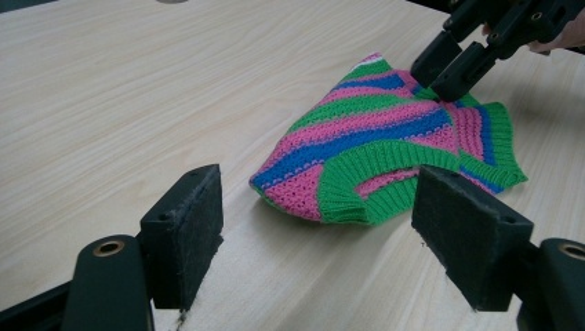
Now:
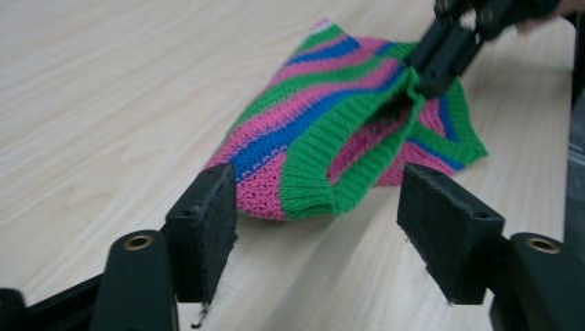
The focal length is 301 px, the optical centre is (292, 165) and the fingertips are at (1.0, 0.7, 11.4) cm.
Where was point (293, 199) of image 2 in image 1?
[329, 202]
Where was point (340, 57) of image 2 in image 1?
[385, 88]
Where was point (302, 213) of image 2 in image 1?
[336, 215]
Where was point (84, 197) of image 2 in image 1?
[153, 191]
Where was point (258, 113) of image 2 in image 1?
[304, 127]
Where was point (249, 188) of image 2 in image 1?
[289, 187]
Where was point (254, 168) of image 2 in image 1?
[296, 172]
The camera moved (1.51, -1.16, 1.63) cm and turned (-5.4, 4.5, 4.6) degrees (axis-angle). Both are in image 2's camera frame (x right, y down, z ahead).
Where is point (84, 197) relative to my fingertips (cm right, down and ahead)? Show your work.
In image 1: (153, 191)
Lens distortion: small
With the camera's turn undone = (153, 191) rotated by (5.4, -4.5, -4.6) degrees = (126, 175)
Parallax in x = 126 − 84 = 42 px
Pixels from centre = 126 − 292 = -166 px
Depth = (focal length × move right − pixels from centre × move ahead) ÷ parallax = (301 × 1.51 − (-166) × 1.63) ÷ 42 = (454.51 − (-270.58)) ÷ 42 = 725.09 ÷ 42 = 17.3 cm
Right of the camera ≈ -12.1 cm
Down from the camera ≈ 1.9 cm
Offset = (right, down, depth) − fingertips = (-12.1, 1.9, 17.3) − (1.0, 0.7, 11.4) = (-13.1, 1.2, 5.9) cm
Between the fingers? no
